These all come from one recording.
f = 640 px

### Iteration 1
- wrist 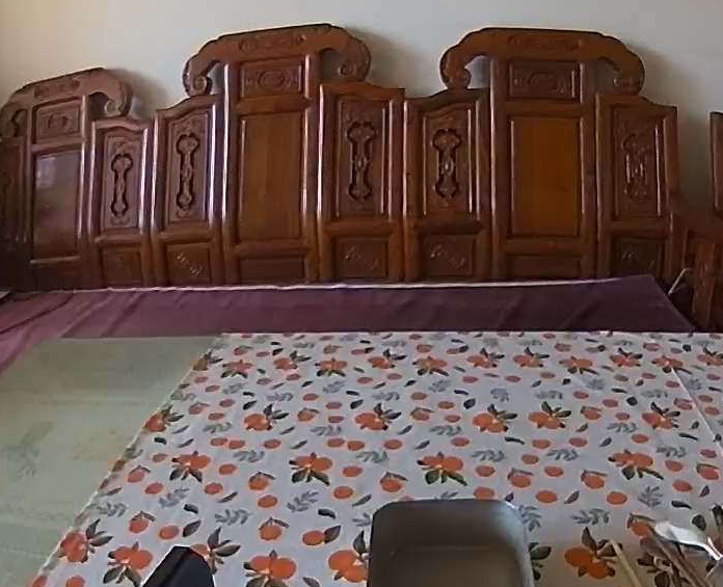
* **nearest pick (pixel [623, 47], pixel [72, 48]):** Pixel [623, 47]
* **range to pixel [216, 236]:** 1.71 meters
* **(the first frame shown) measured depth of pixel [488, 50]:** 1.52 meters

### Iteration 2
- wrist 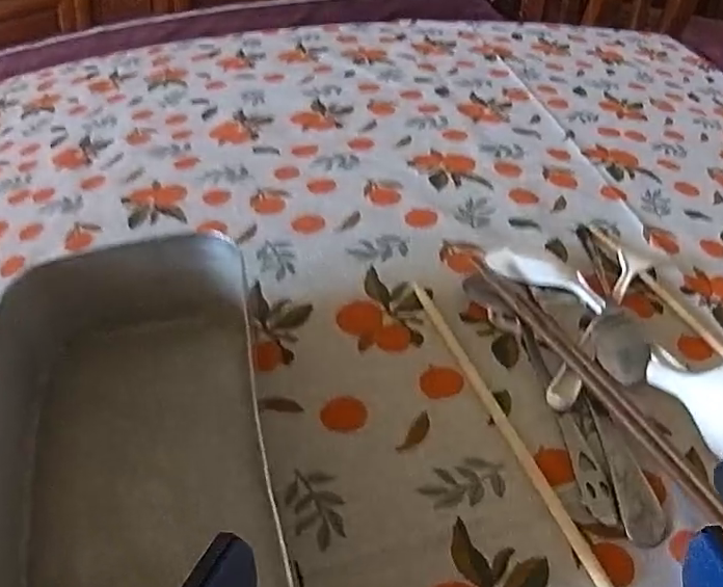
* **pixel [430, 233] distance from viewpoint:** 0.39 meters
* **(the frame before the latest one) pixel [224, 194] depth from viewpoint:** 1.70 meters
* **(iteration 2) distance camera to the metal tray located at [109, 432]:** 0.28 meters
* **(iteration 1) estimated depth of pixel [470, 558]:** 0.50 meters
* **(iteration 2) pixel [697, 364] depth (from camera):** 0.30 meters
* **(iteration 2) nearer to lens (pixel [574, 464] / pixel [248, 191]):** Pixel [574, 464]
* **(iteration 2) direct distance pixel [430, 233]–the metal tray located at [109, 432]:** 0.22 meters
